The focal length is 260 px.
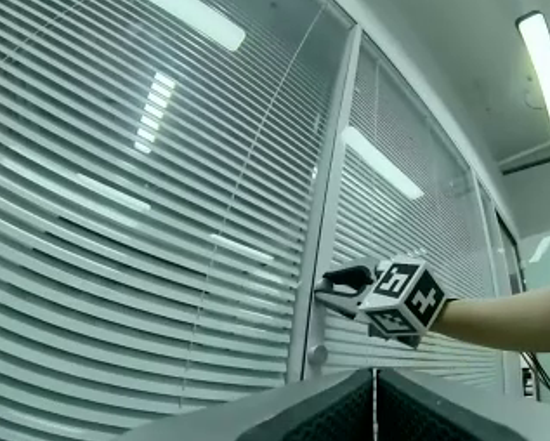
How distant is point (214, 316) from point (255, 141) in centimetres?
31.6

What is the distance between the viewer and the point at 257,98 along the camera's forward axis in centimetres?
54.2

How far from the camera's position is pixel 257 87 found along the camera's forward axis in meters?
0.551

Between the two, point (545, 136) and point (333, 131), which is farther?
point (545, 136)

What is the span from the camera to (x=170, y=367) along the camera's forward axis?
31.9cm

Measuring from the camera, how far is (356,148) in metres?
0.672

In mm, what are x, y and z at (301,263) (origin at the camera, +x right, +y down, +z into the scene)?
(45, 77, 476)

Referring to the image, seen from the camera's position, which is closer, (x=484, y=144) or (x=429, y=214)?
(x=429, y=214)

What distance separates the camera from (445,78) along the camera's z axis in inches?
73.35

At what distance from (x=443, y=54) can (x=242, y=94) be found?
7.823 ft

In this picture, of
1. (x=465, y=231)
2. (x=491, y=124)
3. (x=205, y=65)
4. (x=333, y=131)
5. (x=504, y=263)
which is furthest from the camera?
(x=491, y=124)

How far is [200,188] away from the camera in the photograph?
16.58 inches

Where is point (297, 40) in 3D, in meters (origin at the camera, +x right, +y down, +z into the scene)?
(0.032, -0.510, 0.691)

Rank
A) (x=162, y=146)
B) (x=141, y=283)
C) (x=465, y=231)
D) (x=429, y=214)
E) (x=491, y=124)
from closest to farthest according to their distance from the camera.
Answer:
(x=141, y=283)
(x=162, y=146)
(x=429, y=214)
(x=465, y=231)
(x=491, y=124)

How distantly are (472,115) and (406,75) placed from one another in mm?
1854

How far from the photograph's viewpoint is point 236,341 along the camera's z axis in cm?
37.6

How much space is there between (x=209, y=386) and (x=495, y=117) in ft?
10.746

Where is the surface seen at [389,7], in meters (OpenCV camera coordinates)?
(0.678, -1.563, 1.499)

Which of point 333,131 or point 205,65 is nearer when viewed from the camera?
point 205,65

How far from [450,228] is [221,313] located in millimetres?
914

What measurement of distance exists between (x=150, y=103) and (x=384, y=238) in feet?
1.822

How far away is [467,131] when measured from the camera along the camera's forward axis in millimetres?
1711

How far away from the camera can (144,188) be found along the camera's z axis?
14.87 inches
